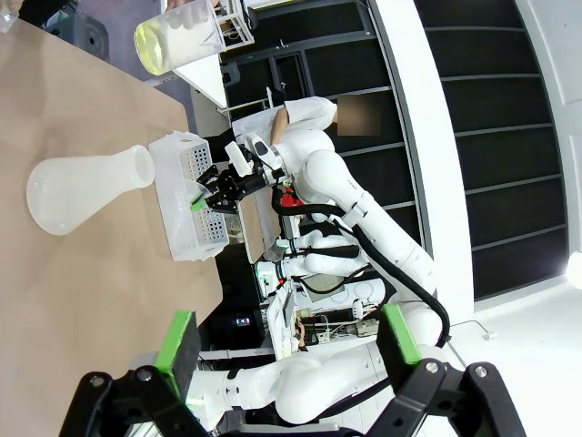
[INFO] depth to the conical flask seen at column 83, row 187: 0.34 m
[INFO] line length pixel column 406, row 105 to pixel column 536, row 212: 2.57 m
[INFO] estimated depth of pixel column 105, row 124: 0.51 m
[INFO] pixel column 406, row 105 camera depth: 4.18 m
[INFO] pixel column 504, row 108 depth (from camera): 3.92 m
[INFO] distance to pixel column 536, row 212 minus distance to pixel column 287, row 164: 3.25 m
